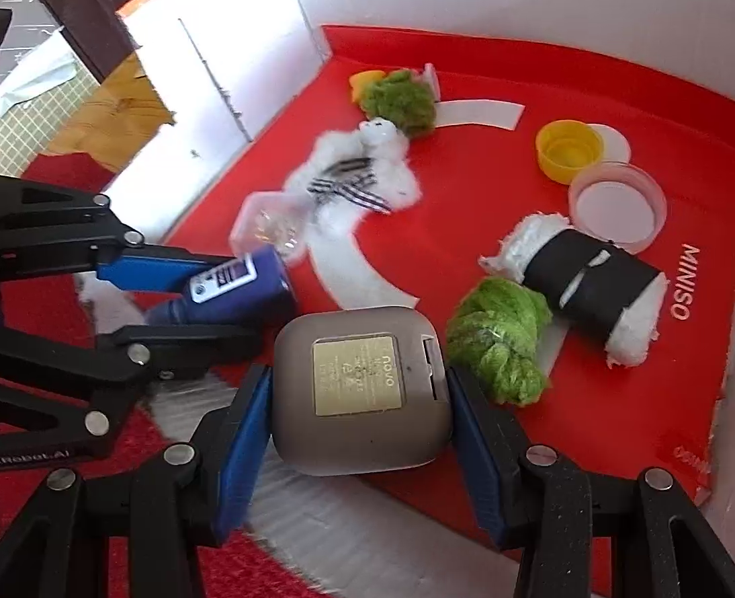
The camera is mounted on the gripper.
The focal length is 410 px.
For this image, determine the depth of the grey rounded case near (x=361, y=388). I need it in mm. Answer in a sentence. In camera coordinates, the grey rounded case near (x=361, y=388) has a depth of 104 millimetres.
how far between the green woolly ball near (x=502, y=341) and the grey rounded case near (x=361, y=388)
I need it in mm. Answer in a sentence. The segment joining the green woolly ball near (x=502, y=341) and the grey rounded case near (x=361, y=388) has a length of 42 millimetres.
Let me check the distance from the spot at (x=527, y=479) to the spot at (x=479, y=286). I need it in mm. Answer in a sentence. The distance of the spot at (x=527, y=479) from the spot at (x=479, y=286) is about 66 millimetres.
Depth to the green woolly ball near (x=502, y=341), please. I need it in mm. Answer in a sentence. The estimated depth of the green woolly ball near (x=502, y=341) from the camera is 114 millimetres.
Tell me how far it is between the spot at (x=635, y=114) and the spot at (x=473, y=278). I need it in mm. Answer in a sentence. The direct distance between the spot at (x=635, y=114) and the spot at (x=473, y=278) works out to 125 millimetres.
